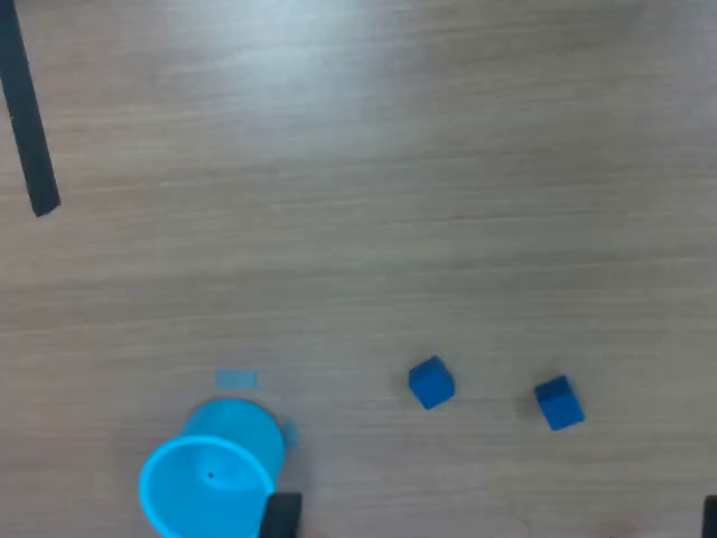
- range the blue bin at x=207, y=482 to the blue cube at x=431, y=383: 20.8 centimeters
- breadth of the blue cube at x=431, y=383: 3.1 centimeters
